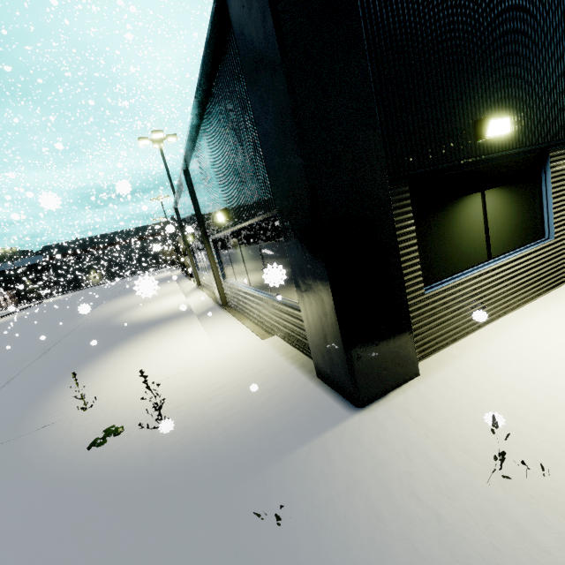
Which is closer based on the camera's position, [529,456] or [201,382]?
[529,456]

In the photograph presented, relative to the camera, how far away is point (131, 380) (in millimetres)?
5594

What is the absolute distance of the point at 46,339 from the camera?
45.1 feet

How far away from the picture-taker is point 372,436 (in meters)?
2.75

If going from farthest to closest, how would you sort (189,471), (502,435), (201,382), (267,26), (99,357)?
1. (99,357)
2. (201,382)
3. (189,471)
4. (267,26)
5. (502,435)

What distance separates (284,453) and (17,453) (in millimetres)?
4032

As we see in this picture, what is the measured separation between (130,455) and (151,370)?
2626 mm

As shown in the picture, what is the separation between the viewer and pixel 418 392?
3.21 meters

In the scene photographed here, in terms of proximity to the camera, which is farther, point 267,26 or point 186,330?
point 186,330

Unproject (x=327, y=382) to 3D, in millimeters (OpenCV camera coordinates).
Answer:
(602, 1327, 3742)

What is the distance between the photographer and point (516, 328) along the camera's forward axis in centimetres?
400

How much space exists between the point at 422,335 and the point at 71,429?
5302 millimetres

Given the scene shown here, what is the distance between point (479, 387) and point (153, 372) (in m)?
5.48

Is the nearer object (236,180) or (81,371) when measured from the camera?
(236,180)

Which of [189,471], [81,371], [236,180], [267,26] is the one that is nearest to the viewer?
[267,26]

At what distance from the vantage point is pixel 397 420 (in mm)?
2871

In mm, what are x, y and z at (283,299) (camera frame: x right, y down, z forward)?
(24, 313, 5133)

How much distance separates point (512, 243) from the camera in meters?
4.57

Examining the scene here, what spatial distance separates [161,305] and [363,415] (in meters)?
12.6

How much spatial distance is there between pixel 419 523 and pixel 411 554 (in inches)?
8.1

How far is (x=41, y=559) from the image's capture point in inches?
92.5

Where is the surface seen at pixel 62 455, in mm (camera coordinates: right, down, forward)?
(-2884, 2260, 3699)

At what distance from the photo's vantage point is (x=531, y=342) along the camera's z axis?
3.59m
